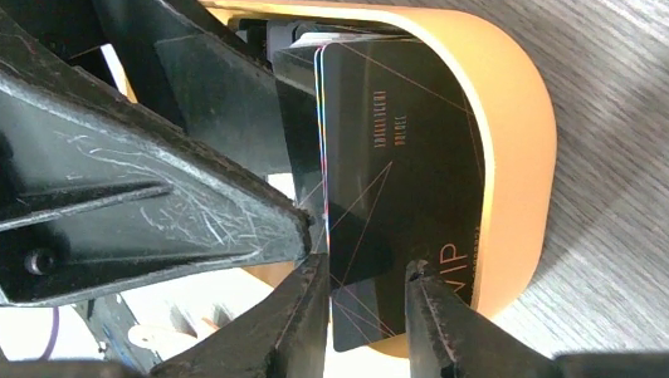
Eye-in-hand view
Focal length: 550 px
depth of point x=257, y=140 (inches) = 7.0
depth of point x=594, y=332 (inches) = 6.1
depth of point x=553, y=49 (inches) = 5.7
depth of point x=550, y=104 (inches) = 5.5
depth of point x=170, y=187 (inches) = 5.2
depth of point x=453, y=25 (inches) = 5.2
